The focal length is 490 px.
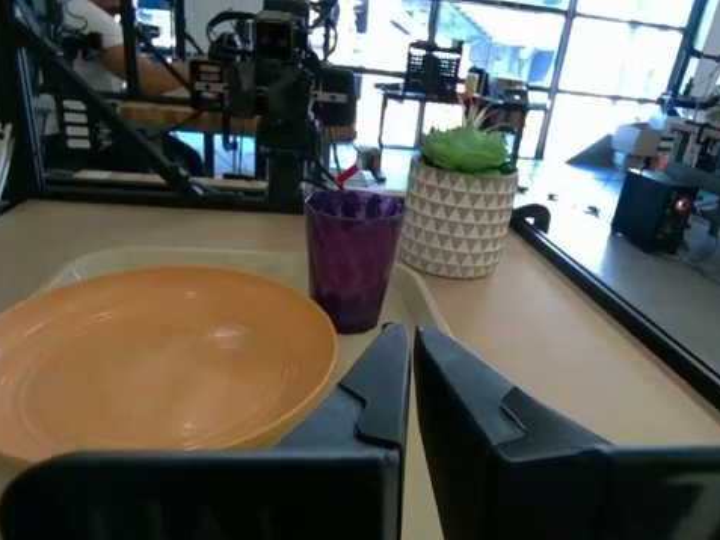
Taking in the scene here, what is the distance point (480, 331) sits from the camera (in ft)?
1.626

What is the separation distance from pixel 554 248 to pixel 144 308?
54.2 cm

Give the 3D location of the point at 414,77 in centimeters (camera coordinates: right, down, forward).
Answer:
(51.3, -180.8, 459.6)

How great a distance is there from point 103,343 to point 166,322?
0.180 ft

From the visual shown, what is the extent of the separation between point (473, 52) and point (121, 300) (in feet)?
17.148

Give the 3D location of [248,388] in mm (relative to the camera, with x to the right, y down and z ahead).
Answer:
(-85, 91, 378)

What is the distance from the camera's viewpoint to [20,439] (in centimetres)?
28.5

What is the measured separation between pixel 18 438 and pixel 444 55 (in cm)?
484.9

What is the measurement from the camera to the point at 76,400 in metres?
0.342

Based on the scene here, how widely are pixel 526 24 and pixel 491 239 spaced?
16.770 ft

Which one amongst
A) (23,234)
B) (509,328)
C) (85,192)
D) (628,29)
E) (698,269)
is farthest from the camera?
(628,29)

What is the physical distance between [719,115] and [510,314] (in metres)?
3.977

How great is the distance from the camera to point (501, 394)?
0.073m

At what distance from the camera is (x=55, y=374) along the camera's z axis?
361 millimetres

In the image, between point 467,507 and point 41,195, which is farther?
point 41,195

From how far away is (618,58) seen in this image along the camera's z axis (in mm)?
4930

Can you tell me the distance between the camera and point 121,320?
1.425 feet

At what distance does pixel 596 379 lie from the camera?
434 mm

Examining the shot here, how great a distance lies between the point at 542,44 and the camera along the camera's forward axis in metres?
4.904

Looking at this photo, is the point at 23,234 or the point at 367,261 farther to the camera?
the point at 23,234

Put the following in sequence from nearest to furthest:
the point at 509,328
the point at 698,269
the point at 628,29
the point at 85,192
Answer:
the point at 509,328
the point at 85,192
the point at 698,269
the point at 628,29

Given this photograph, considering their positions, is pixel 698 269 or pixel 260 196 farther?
pixel 698 269

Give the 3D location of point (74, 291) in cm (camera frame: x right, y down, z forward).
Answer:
(-24.0, 1.9, 41.8)
